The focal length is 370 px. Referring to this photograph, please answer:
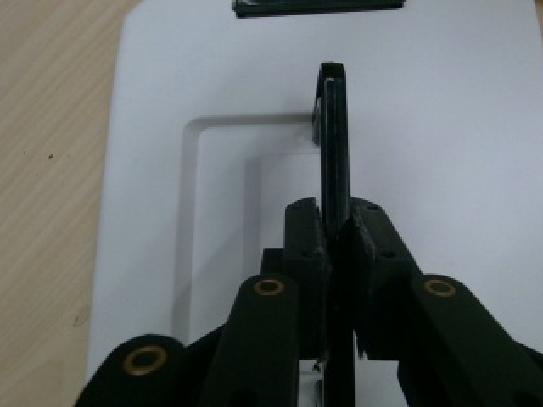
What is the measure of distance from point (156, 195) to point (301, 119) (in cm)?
6.5

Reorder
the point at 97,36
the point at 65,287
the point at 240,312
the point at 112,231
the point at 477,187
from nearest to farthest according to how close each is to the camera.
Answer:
the point at 240,312 → the point at 477,187 → the point at 112,231 → the point at 65,287 → the point at 97,36

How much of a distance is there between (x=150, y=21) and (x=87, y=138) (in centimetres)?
6.6

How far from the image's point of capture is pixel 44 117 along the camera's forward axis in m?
0.195

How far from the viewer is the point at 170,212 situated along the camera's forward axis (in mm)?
148

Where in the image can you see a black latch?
[318, 5]

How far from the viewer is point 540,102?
0.130 meters

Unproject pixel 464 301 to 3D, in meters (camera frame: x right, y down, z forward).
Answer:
(0.036, 0.018, 0.065)

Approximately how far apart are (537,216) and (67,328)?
201 mm

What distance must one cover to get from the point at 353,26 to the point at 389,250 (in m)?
0.109

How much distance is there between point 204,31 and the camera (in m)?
0.157

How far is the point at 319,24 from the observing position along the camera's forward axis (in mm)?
149

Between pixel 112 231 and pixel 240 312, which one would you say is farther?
pixel 112 231

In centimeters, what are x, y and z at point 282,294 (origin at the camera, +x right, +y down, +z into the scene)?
(0.2, 1.7, 7.0)

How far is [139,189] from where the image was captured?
0.497 feet

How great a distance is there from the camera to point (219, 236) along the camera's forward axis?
14.7 cm

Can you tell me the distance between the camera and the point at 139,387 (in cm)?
5.3

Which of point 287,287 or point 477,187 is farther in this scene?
point 477,187
